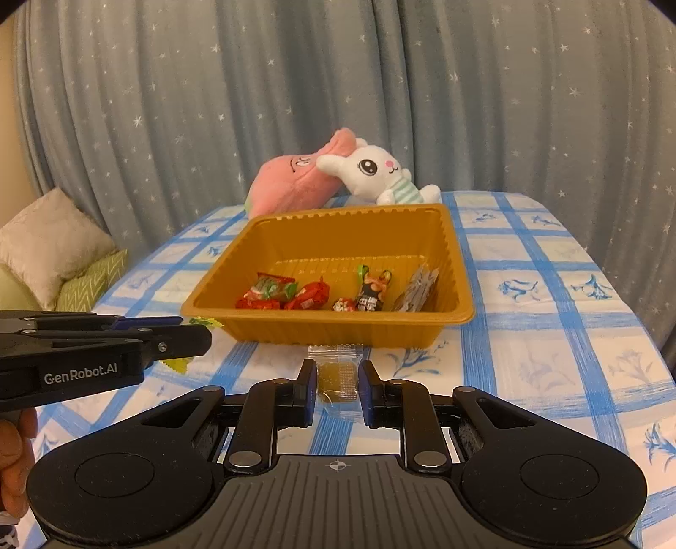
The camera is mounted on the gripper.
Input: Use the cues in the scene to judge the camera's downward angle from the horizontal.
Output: ~31 degrees
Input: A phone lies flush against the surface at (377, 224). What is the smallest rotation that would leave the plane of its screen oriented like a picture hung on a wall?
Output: ~11 degrees
